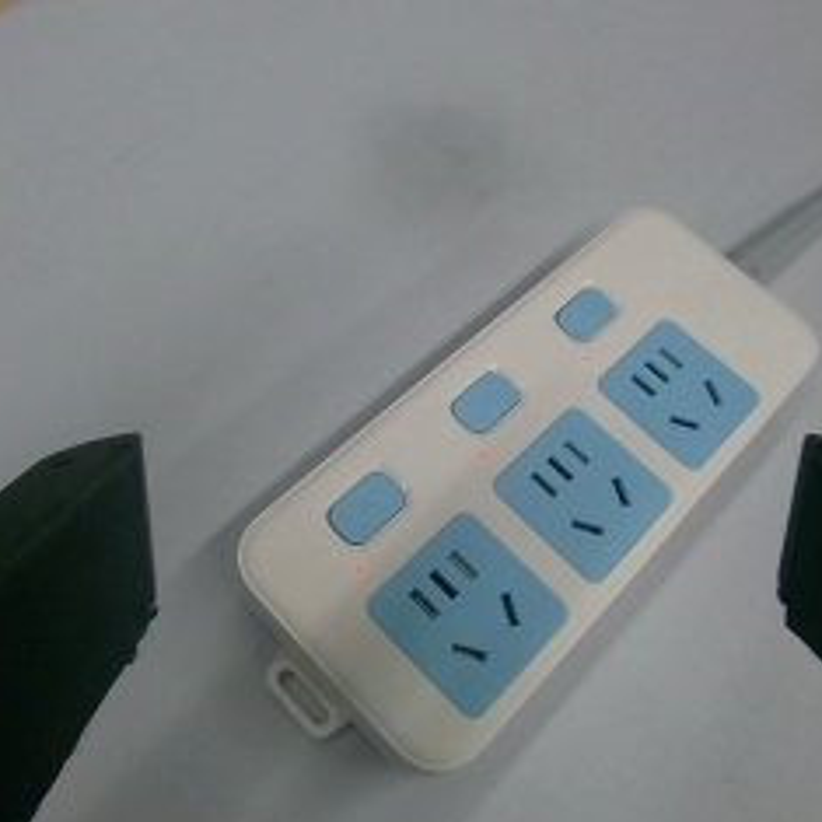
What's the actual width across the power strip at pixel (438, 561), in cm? ~7.0 centimetres.
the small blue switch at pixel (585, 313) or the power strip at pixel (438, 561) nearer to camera The power strip.
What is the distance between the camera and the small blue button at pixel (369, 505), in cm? ~17.9 centimetres.
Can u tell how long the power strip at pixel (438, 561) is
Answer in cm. ~17.6 centimetres.
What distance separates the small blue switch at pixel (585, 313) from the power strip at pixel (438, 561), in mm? ~84 millimetres.
